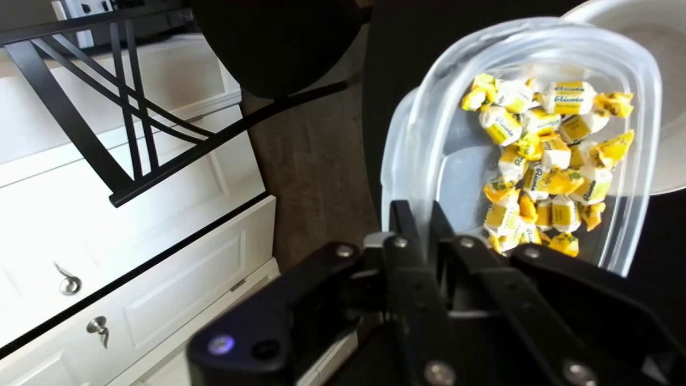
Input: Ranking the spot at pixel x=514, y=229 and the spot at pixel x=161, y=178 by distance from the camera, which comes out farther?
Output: the spot at pixel x=161, y=178
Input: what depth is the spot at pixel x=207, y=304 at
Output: approximately 1.739 metres
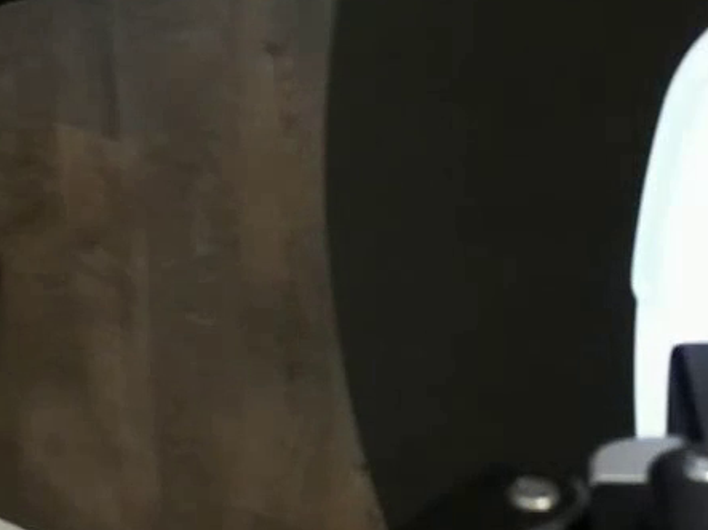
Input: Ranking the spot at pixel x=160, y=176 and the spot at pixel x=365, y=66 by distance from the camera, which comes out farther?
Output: the spot at pixel x=160, y=176
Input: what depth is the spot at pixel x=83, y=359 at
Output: approximately 1.832 metres
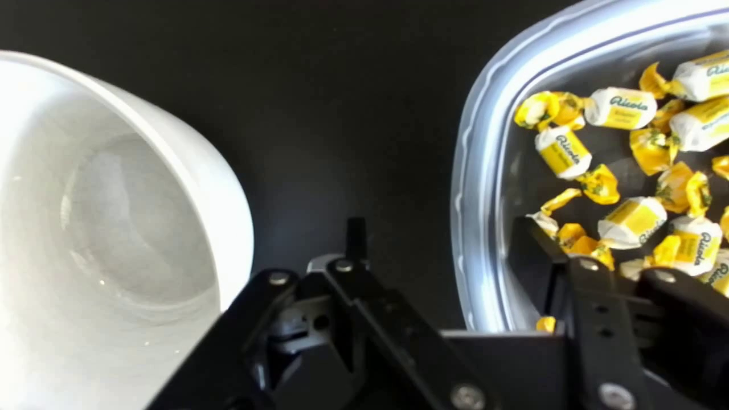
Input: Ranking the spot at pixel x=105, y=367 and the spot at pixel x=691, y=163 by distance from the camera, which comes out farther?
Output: the spot at pixel x=105, y=367
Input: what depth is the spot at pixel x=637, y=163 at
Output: approximately 0.182 metres
